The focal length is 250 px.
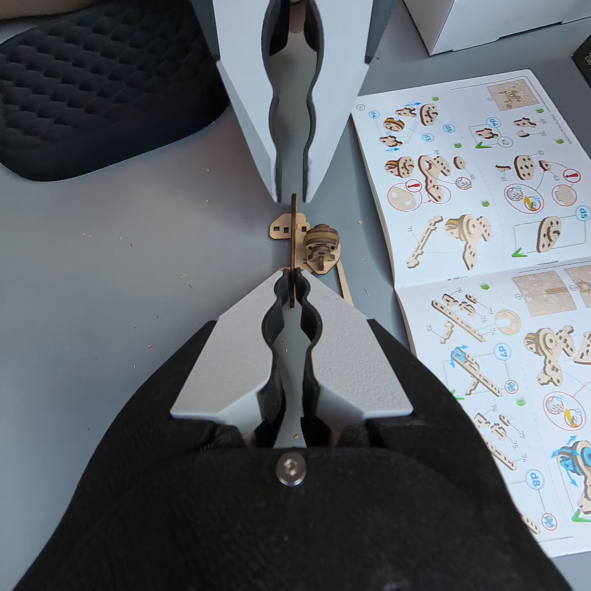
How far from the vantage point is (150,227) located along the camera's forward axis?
178mm

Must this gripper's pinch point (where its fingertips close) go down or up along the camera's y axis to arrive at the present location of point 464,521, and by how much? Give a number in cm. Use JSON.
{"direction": "down", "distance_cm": 5.3}

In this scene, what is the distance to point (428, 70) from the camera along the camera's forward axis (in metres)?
0.196

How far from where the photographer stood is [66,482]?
14.6 cm

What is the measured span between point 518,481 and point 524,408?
3.9cm

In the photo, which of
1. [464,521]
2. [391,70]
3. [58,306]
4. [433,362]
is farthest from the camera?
[391,70]

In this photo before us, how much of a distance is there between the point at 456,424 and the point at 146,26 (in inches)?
12.20

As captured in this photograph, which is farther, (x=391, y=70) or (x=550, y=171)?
(x=391, y=70)

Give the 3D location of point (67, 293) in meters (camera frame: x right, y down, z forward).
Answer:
(-0.156, -0.001, 0.170)

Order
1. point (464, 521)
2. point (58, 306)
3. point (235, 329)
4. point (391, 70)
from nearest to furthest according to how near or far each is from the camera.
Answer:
point (464, 521), point (235, 329), point (58, 306), point (391, 70)

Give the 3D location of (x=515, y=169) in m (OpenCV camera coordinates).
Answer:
(0.147, -0.084, 0.165)

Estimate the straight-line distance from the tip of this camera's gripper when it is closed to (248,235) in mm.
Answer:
48

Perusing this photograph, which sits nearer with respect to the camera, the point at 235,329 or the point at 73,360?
the point at 235,329

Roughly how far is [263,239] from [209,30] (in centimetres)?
10.0

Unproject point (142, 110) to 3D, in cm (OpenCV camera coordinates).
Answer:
(-10.7, -13.0, 17.4)

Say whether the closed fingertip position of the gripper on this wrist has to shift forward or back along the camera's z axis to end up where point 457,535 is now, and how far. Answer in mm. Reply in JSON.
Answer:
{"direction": "back", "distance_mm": 111}

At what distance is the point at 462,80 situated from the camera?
193 mm

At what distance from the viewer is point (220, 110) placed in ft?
0.631

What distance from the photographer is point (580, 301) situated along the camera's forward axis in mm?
150

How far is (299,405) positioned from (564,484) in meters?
0.151

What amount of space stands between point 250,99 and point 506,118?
18.9 cm

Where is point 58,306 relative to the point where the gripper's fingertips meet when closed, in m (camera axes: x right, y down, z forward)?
(-0.159, 0.021, 0.015)

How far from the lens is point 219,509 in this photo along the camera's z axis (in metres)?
0.045

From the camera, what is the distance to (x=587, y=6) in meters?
0.191

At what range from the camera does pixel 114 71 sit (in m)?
0.183

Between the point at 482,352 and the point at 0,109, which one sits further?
the point at 0,109

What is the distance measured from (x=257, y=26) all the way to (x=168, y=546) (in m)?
0.163
